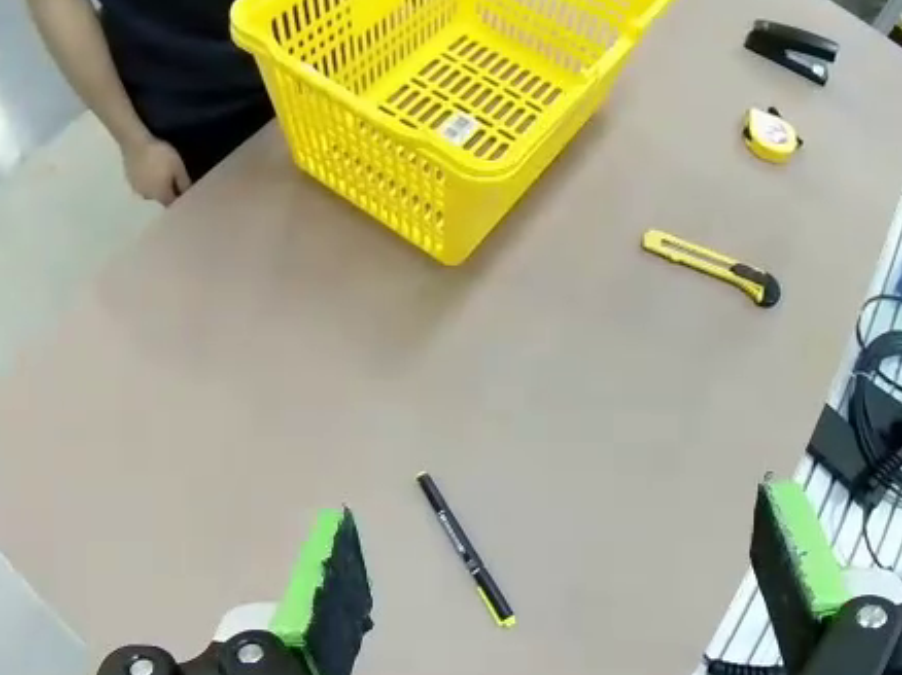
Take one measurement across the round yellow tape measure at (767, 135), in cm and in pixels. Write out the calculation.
Real size ≈ 6.5 cm
Edges: (745, 119), (792, 154)
Apparent size = √((792 − 745)² + (154 − 119)²) = 59 px
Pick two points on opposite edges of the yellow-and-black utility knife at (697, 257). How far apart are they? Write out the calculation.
Real size ≈ 14.5 cm
Edges: (646, 232), (779, 297)
Apparent size = √((779 − 646)² + (297 − 232)²) = 148 px
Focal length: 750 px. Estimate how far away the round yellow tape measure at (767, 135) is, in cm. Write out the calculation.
Distance from the camera = focal length × real size / apparent size = 750 × 6.5 / 59 = 82.6 cm
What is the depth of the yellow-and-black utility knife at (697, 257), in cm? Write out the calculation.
Distance from the camera = focal length × real size / apparent size = 750 × 14.5 / 148 = 73.5 cm
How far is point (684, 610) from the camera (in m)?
0.539
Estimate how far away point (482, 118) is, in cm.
74.5
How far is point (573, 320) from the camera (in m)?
0.653
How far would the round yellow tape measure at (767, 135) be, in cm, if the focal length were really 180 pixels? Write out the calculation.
Distance from the camera = focal length × real size / apparent size = 180 × 6.5 / 59 = 19.8 cm
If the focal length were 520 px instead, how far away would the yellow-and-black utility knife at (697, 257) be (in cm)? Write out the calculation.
Distance from the camera = focal length × real size / apparent size = 520 × 14.5 / 148 = 50.9 cm
